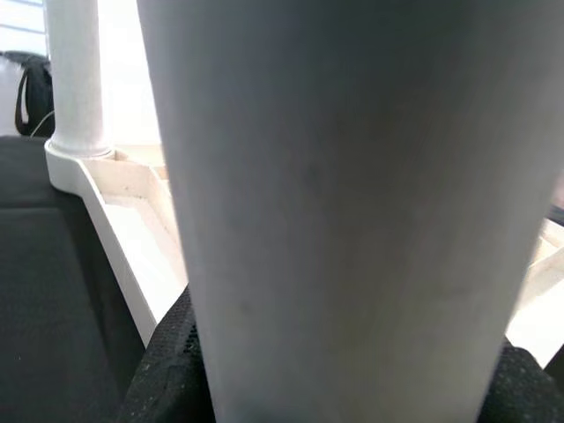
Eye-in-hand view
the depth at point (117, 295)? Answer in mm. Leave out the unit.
259
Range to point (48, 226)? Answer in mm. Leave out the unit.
310
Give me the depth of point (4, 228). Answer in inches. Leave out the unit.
11.6
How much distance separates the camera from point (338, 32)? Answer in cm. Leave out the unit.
4.0
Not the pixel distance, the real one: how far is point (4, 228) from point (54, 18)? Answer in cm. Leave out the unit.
18.6
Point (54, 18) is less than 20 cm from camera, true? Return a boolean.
false
